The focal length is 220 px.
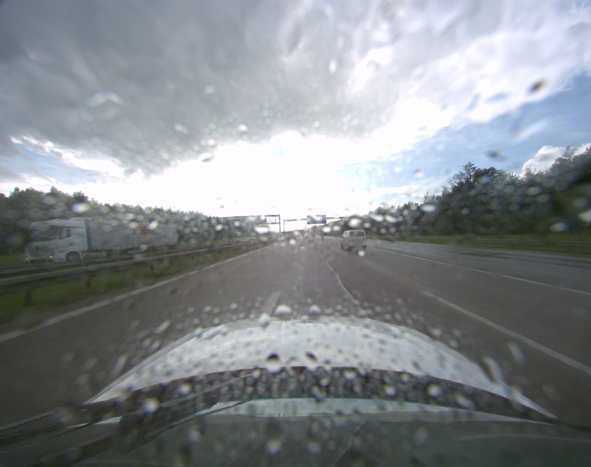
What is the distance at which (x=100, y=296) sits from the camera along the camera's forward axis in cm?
569

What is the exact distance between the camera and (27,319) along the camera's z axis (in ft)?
13.8

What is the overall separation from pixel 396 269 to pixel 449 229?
39843 mm

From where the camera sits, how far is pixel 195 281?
7.16m

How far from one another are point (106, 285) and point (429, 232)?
2681 inches

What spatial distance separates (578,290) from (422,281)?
3.38 metres

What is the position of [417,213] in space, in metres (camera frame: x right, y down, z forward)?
(35.23, -5.51, 66.15)

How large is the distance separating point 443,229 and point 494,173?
507 inches

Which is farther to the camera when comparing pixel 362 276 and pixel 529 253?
pixel 529 253

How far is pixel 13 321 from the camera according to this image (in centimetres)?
408

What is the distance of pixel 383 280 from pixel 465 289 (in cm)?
208

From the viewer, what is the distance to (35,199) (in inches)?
1593

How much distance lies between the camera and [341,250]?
62.0 feet

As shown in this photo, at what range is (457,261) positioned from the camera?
11.1 metres

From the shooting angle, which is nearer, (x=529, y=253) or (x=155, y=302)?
(x=155, y=302)

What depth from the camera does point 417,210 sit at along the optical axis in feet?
218

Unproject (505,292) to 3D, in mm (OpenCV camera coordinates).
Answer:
(5017, 1446, 5378)

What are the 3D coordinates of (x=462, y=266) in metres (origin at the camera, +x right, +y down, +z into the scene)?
(6.97, 1.45, 9.44)

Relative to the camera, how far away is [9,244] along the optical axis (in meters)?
42.4

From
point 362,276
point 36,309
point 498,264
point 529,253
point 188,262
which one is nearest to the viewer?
point 36,309

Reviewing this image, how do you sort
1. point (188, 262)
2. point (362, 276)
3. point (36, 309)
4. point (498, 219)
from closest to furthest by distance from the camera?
point (36, 309) → point (362, 276) → point (188, 262) → point (498, 219)

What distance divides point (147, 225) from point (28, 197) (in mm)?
33512

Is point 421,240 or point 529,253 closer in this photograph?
point 529,253
